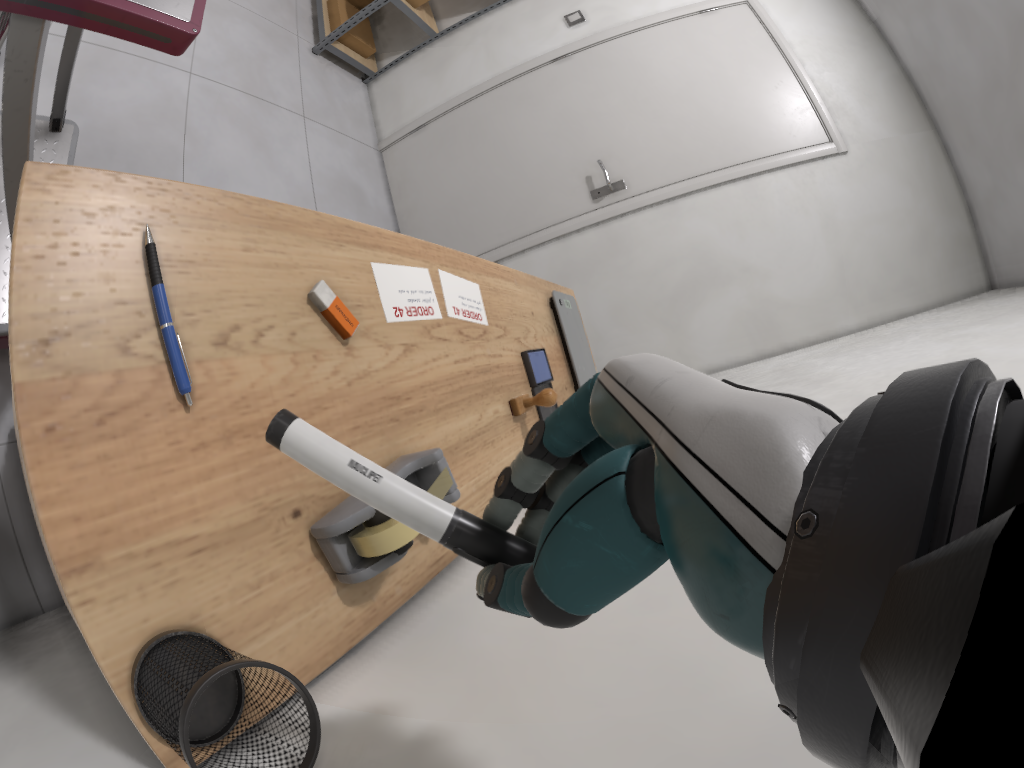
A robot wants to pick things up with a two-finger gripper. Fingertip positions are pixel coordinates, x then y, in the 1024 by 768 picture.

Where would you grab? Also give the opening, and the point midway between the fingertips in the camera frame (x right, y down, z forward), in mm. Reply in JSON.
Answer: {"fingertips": [[142, 319], [178, 311]], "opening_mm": 31, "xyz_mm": [-248, -48, 232]}

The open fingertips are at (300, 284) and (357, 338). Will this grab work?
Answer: Yes

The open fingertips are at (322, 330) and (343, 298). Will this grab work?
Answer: Yes

